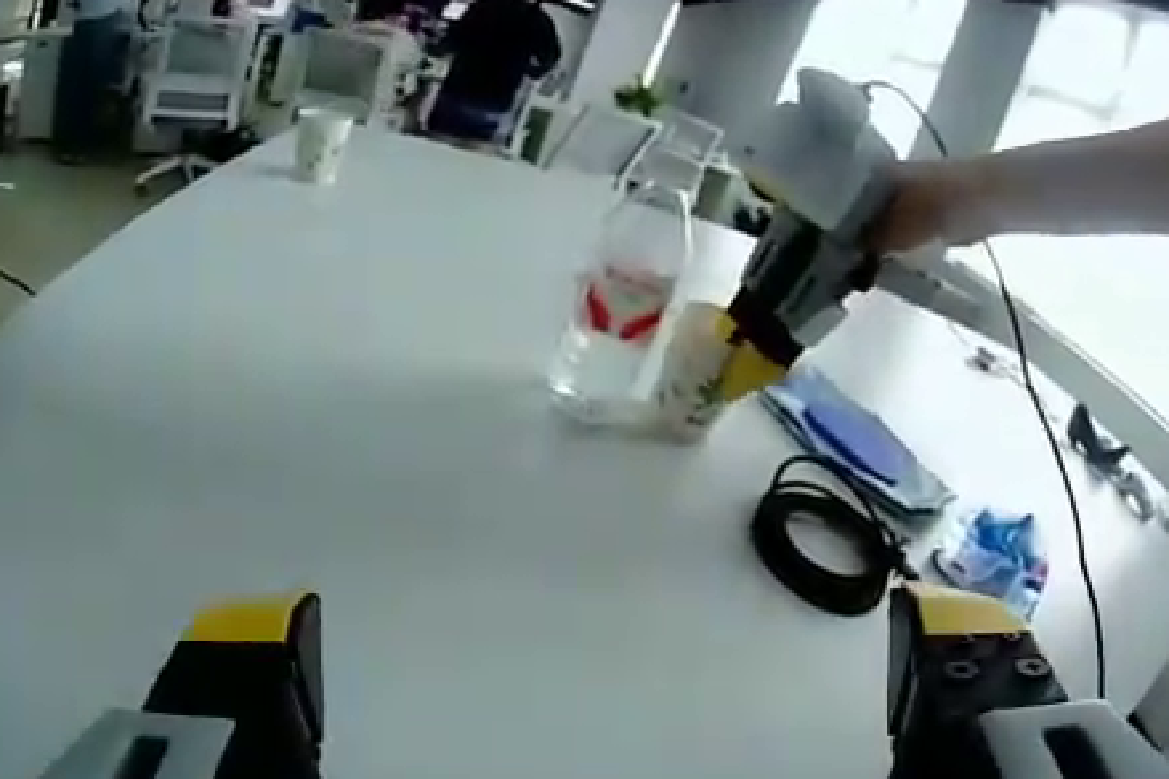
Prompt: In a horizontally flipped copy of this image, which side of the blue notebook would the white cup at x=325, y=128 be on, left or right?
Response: right

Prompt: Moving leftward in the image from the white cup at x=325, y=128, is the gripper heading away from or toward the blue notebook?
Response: away from

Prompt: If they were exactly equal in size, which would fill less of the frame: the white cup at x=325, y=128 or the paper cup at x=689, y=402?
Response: the white cup

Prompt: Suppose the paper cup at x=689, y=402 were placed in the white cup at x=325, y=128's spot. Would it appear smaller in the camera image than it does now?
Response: yes

